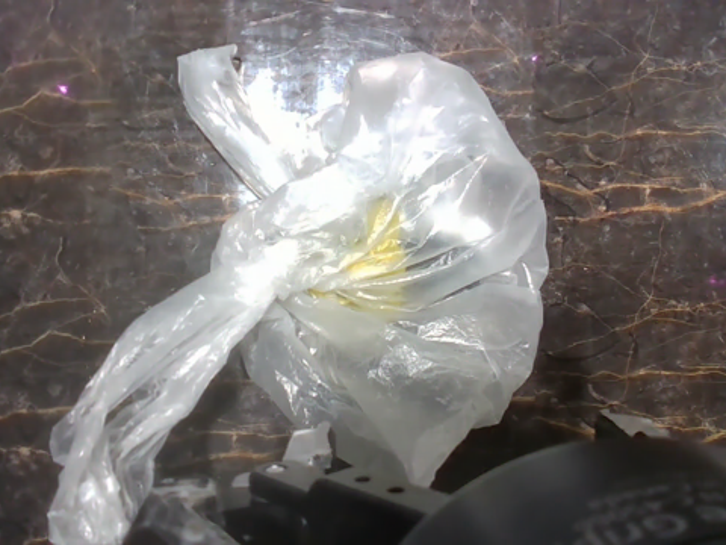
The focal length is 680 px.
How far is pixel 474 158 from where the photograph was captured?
34.3 cm

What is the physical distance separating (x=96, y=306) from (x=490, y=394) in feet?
0.806

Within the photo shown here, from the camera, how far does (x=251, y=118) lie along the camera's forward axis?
382mm

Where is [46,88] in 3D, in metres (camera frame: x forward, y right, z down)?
(0.417, -0.194, -0.113)

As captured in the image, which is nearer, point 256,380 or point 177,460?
point 256,380

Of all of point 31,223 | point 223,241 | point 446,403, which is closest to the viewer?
point 446,403

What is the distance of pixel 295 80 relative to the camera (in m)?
0.421

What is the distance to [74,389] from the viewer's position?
0.421m

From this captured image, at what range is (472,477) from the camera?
430 mm

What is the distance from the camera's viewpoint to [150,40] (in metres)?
0.418

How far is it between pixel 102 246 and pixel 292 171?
0.438 feet

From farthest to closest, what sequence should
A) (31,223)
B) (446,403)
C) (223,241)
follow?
(31,223)
(223,241)
(446,403)

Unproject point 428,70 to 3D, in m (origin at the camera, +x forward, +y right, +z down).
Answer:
(0.354, 0.034, -0.104)

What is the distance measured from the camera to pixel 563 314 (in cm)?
42.9

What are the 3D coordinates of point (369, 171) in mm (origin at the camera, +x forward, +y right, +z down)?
(328, 3, -48)

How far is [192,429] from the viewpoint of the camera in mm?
423

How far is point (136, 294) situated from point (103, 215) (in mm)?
53

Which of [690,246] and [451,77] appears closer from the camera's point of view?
[451,77]

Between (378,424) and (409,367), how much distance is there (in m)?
0.030

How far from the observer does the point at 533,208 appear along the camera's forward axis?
0.367 meters

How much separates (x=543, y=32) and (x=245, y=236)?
23.1 centimetres

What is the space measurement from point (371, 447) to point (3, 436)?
0.252 metres

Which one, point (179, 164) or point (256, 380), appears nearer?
point (256, 380)
